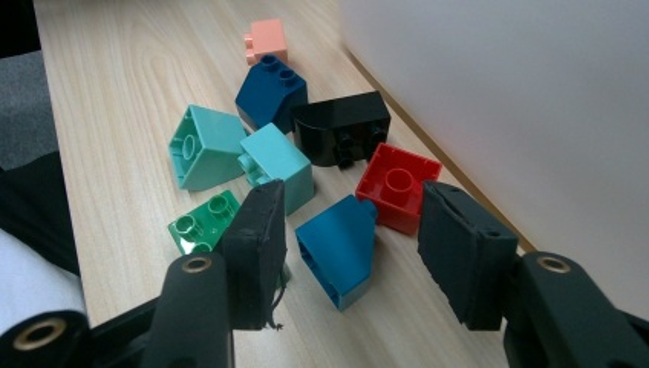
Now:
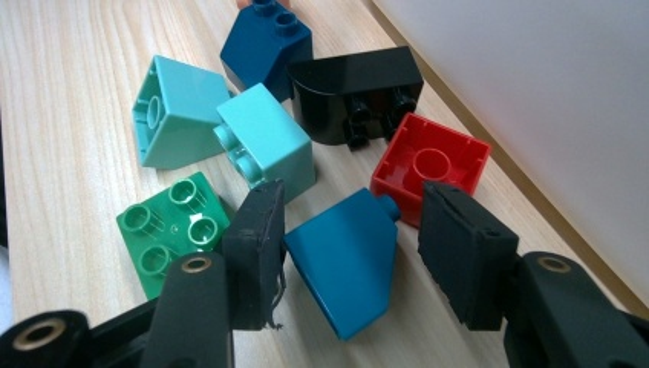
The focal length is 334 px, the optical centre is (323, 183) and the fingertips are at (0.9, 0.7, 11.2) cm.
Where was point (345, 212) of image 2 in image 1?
[338, 211]
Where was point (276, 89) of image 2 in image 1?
[282, 126]
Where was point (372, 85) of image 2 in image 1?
[354, 120]
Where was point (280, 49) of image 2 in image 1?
[283, 96]
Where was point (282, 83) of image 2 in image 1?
[286, 122]
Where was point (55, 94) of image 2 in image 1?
[103, 136]
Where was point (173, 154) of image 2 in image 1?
[204, 178]
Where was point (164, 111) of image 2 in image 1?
[200, 146]
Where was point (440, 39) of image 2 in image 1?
[401, 83]
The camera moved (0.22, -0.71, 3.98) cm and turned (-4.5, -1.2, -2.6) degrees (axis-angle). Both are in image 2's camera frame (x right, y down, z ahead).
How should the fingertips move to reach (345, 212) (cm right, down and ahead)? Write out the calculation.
Match in image 1: (338, 211)
Lens distortion: small
Corrected for the turn = (338, 211) rotated by (4.5, 1.2, 2.6) degrees = (344, 186)
Disparity in y = 186 - 212 = -26 px
Pixels from centre = 186 - 183 = 3 px
Depth = (focal length * move down - pixels from centre * move ahead) / disparity = (334 * (-0.71) - 3 * 3.98) / (-26) = (-237.14 - 11.94) / (-26) = -249.08 / (-26) = 9.6 cm
Right of the camera = (x - centre x) * depth / focal length = (345 - 323) * 9.6 / 334 = 0.6 cm
Down from the camera = (y - centre y) * depth / focal length = (212 - 183) * 9.6 / 334 = 0.8 cm
From the fingertips = (right, down, depth) - fingertips = (0.6, 0.8, 9.6) - (0.9, 0.7, 11.2) = (-0.3, 0.1, -1.6) cm
Between the fingers? yes
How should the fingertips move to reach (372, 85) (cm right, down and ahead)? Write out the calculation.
Match in image 1: (354, 120)
Lens distortion: small
Corrected for the turn = (354, 120) rotated by (4.5, 1.2, 2.6) degrees = (365, 94)
Disparity in y = 94 - 85 = 9 px, too small to triangulate
Depth ~ 11.8 cm
Right of the camera = (x - centre x) * depth / focal length = (372 - 323) * 11.8 / 334 = 1.7 cm
Down from the camera = (y - centre y) * depth / focal length = (85 - 183) * 11.8 / 334 = -3.5 cm
From the fingertips = (right, down, depth) - fingertips = (1.7, -3.5, 11.8) - (0.9, 0.7, 11.2) = (0.8, -4.2, 0.6) cm
Between the fingers? no
